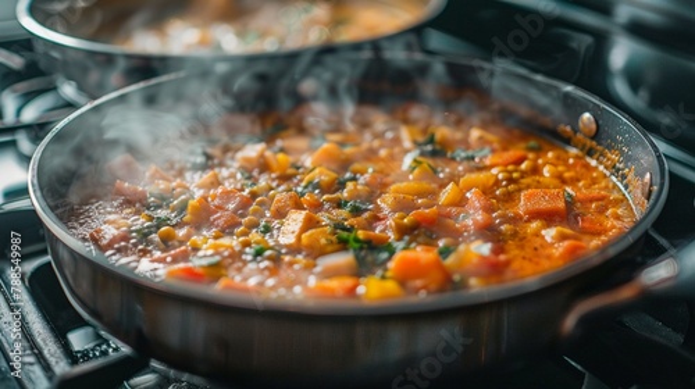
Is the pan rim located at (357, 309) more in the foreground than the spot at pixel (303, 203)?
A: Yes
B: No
A
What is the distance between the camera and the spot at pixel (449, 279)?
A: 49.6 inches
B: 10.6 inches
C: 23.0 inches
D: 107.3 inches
C
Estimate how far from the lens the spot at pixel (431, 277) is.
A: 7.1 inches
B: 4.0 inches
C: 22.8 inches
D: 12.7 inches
C
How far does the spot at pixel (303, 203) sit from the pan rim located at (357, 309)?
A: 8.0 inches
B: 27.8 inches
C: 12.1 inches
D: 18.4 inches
A
